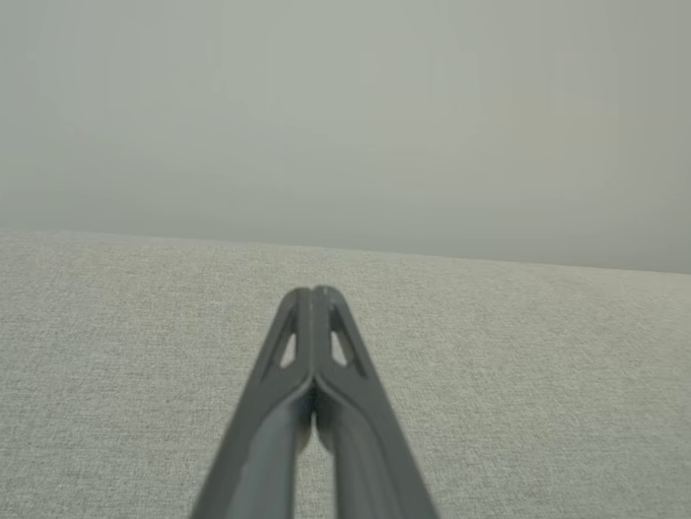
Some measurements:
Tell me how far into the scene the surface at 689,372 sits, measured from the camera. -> 39.2 centimeters
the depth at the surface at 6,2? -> 54.2 centimeters
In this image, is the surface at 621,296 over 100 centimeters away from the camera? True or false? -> False
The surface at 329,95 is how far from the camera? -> 63.8 centimeters
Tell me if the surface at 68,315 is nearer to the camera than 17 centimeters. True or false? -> False
